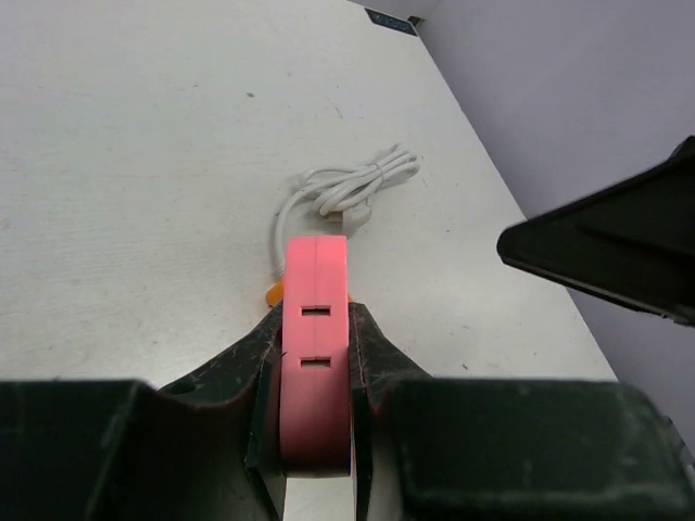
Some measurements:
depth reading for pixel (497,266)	0.534 metres
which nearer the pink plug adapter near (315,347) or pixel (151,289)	the pink plug adapter near (315,347)
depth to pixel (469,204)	0.564 metres
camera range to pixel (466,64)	0.720 metres
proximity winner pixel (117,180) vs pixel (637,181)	pixel (637,181)
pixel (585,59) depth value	0.584 metres
